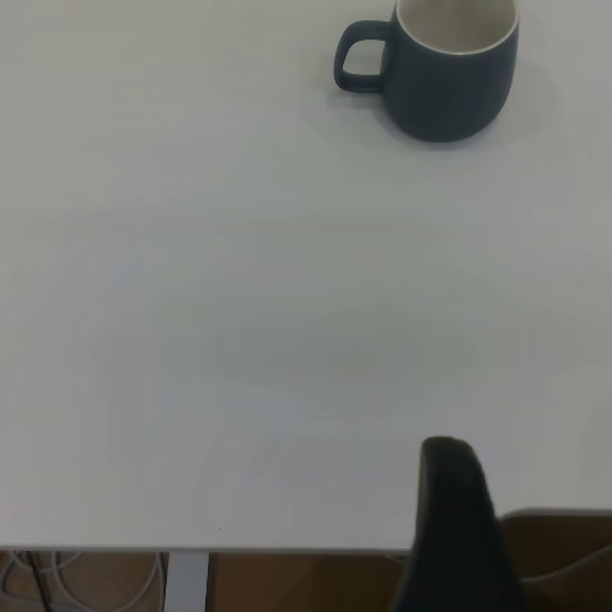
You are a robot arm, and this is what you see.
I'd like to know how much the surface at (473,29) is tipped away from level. 57 degrees
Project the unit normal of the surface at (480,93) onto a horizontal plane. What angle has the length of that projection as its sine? 89 degrees
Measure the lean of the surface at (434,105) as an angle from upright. 0 degrees
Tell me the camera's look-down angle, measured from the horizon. 64 degrees
